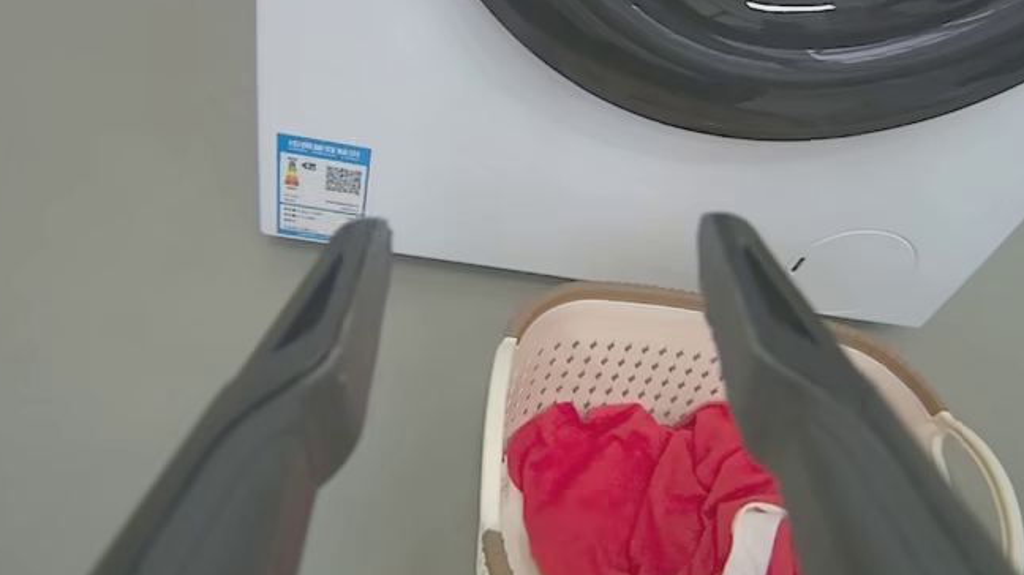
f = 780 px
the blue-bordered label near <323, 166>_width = 7.4cm
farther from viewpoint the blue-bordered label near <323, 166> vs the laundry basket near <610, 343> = The blue-bordered label
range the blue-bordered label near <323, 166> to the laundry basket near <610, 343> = 28.9cm
